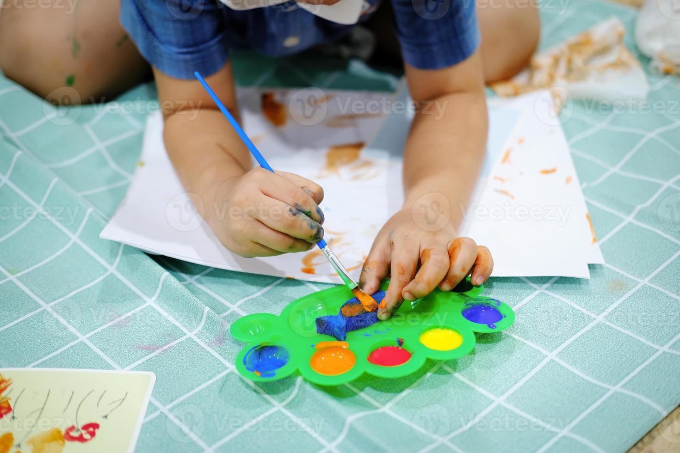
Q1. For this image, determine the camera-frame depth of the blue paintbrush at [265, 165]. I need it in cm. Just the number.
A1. 56.6

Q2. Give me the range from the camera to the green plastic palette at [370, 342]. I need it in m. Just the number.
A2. 0.536

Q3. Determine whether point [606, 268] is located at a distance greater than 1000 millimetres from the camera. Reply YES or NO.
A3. NO

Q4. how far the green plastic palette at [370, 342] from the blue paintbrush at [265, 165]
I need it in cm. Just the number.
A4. 12.6

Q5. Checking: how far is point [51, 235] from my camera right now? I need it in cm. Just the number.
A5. 64.0

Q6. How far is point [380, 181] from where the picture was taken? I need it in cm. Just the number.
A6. 69.1

